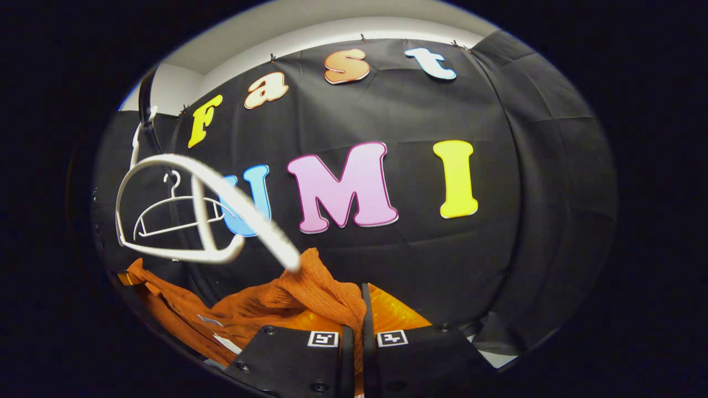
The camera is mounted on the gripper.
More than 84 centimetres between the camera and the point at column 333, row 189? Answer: No.
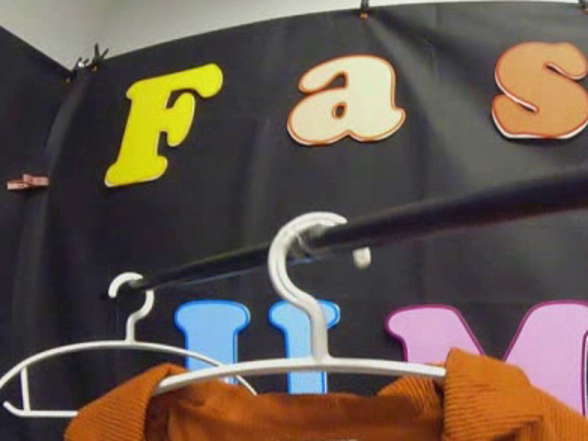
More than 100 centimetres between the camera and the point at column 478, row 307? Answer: No.
